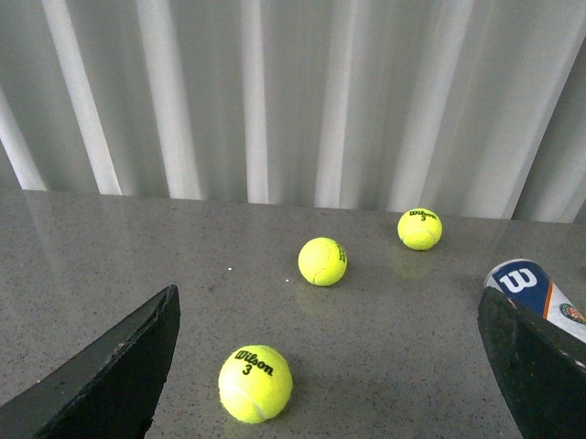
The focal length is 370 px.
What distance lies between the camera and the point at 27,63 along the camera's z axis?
609 mm

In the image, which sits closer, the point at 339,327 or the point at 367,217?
the point at 339,327

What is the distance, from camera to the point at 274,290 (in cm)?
50.3

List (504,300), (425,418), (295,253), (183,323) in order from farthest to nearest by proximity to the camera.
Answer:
1. (295,253)
2. (183,323)
3. (425,418)
4. (504,300)

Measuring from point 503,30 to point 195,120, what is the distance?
1.676 feet

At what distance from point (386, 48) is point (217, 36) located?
0.879 feet

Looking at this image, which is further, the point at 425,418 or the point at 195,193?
the point at 195,193

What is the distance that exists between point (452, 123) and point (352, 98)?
182mm

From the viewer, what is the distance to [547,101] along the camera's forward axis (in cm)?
58.4

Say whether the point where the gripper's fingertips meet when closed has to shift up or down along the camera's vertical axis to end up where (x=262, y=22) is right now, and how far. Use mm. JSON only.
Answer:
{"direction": "up", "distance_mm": 321}

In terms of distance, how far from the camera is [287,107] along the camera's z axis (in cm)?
62.6

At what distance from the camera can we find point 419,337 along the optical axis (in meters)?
0.443

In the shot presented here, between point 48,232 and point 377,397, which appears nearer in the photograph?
point 377,397

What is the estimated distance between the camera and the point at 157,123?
64.9 cm

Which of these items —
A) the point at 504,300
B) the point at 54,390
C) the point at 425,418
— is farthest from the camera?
the point at 425,418

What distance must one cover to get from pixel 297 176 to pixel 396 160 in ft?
0.619

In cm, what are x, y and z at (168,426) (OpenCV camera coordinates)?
(-11.4, 18.7, 33.5)

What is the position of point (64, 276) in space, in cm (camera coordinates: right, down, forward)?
(-31.8, 7.2, 50.5)

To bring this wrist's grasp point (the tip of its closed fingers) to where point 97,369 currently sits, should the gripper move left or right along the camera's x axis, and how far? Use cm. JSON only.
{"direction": "left", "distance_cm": 4.5}

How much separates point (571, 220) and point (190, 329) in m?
0.743

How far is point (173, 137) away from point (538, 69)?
61.1cm

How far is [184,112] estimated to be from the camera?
62.4 centimetres

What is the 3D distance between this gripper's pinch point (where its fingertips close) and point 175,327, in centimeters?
4.1

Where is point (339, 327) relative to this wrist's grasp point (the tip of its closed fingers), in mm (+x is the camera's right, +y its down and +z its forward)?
(49, 106, 349)

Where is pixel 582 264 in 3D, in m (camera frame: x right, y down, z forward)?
(0.478, 0.066, 0.596)

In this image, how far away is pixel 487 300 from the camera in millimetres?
96

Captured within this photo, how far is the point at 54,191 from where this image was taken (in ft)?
2.352
